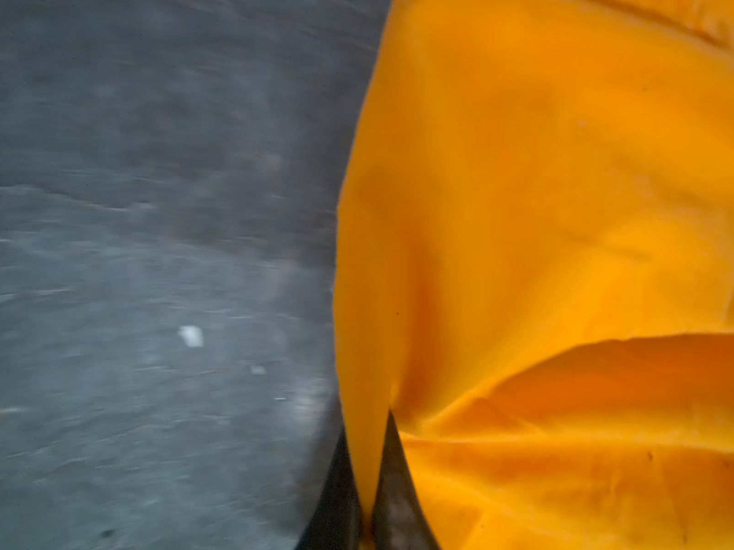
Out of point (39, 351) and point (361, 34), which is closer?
point (361, 34)

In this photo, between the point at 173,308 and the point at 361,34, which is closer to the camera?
the point at 361,34

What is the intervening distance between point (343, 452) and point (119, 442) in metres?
0.148

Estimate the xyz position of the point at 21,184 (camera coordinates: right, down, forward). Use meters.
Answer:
(-0.148, -0.036, 0.132)

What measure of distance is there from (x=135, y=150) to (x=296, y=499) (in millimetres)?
174

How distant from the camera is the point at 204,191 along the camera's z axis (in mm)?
132

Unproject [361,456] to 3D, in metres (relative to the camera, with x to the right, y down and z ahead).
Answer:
(-0.001, 0.042, 0.078)

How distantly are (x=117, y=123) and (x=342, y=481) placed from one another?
0.497 ft

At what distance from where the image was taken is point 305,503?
168mm

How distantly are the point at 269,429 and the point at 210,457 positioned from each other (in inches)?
1.35

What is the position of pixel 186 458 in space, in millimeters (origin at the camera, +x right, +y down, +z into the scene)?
(-92, 87, 162)

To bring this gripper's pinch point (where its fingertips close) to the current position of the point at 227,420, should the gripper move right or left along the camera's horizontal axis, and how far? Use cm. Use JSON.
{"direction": "left", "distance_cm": 6.9}

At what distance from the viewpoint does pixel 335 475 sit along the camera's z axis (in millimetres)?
74

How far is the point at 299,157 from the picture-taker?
12.9 centimetres

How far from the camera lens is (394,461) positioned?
0.076 metres

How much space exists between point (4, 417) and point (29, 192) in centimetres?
10.7

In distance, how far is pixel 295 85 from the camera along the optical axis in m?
0.123

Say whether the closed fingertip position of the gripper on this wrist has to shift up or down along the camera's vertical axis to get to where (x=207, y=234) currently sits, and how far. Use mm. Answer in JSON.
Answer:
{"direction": "up", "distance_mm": 64}

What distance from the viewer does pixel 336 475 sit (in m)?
0.074

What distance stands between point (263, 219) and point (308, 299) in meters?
0.039

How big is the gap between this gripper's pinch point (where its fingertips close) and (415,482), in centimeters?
8.0

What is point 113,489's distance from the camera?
166 mm

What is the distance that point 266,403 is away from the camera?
155 millimetres

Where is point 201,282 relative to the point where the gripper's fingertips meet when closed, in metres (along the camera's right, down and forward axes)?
(-0.075, -0.044, 0.045)
